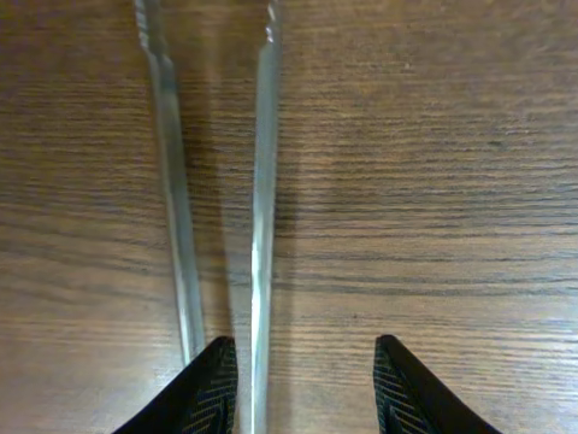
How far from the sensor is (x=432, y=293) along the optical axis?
0.407 ft

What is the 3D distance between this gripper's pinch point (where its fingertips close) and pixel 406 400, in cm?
3.3

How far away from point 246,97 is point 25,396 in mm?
158

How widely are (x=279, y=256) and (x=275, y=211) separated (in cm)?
1.5

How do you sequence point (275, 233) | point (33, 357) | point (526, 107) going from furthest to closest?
1. point (33, 357)
2. point (275, 233)
3. point (526, 107)

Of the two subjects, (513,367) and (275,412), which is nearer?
(513,367)

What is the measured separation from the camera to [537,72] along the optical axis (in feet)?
0.34

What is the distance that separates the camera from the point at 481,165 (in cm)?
11.2

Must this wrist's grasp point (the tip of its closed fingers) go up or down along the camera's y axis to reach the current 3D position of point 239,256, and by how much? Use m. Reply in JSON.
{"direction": "up", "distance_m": 0.021}

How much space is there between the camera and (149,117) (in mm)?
130

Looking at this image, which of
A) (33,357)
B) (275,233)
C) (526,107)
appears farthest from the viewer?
(33,357)

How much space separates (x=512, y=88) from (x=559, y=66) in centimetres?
1.3

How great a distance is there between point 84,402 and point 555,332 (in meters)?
0.18

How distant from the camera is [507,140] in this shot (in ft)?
0.36

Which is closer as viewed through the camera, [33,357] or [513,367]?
[513,367]

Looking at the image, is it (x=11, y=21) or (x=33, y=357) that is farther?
(x=33, y=357)

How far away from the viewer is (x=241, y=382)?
14.7cm

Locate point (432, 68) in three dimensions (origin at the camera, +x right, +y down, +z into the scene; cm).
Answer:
(4.1, -4.2, 10.9)

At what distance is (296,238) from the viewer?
0.13 meters

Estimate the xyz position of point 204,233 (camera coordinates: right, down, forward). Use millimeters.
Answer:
(-29, 6, 135)

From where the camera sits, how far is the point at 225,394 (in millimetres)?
85

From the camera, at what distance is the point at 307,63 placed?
116 mm

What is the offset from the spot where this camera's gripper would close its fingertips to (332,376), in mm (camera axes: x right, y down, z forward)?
(12, 23, 43)

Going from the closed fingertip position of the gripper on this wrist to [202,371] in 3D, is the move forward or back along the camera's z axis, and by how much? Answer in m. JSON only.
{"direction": "back", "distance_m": 0.021}

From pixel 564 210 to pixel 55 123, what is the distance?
16.6 centimetres

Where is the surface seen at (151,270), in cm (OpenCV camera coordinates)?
(-4.9, 1.9, 14.3)

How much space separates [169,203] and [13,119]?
0.06 metres
